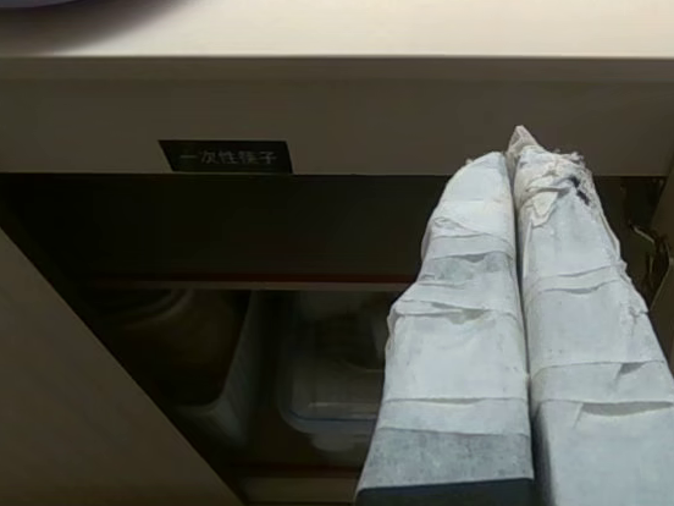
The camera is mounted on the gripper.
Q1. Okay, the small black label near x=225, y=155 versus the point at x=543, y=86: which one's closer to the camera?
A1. Looks like the point at x=543, y=86.

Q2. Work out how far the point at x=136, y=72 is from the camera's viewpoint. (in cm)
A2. It's about 35.5 cm away.

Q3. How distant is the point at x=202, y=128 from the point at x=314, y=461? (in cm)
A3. Around 71.9 cm.

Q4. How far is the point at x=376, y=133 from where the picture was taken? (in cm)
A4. Close to 38.5 cm.

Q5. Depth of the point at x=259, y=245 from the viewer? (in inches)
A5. It's about 30.6 in away.

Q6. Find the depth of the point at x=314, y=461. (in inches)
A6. 40.7 in or so.

